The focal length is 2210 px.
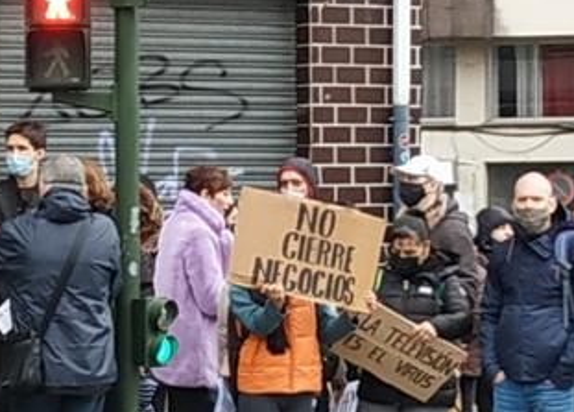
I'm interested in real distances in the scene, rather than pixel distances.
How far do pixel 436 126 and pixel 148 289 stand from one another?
103 feet

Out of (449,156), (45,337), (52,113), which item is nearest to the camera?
(45,337)

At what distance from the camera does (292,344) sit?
1027cm

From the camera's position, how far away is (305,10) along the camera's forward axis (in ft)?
46.1

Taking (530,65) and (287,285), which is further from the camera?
(530,65)

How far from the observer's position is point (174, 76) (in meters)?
13.8

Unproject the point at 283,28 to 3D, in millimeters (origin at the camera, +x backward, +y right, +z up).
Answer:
(-14155, -24, 1133)

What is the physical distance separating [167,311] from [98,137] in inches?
155

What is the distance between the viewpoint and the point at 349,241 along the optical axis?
33.8 feet

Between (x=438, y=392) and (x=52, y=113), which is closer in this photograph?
(x=438, y=392)

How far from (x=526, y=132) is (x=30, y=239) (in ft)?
105

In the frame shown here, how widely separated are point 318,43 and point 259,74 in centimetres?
43

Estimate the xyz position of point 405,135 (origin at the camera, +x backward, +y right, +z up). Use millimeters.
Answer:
(-14098, 751, 446)

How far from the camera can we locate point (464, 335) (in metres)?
10.9

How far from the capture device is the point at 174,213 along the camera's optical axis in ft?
36.8

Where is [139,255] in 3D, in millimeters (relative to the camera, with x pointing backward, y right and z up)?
(-10120, -676, -228)

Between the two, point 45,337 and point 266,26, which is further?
point 266,26

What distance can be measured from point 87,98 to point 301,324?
1463mm

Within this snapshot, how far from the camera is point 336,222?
1028 centimetres

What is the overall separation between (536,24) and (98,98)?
3170cm

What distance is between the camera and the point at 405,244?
1084cm

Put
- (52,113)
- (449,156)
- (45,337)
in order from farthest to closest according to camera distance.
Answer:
1. (449,156)
2. (52,113)
3. (45,337)

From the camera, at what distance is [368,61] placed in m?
14.1
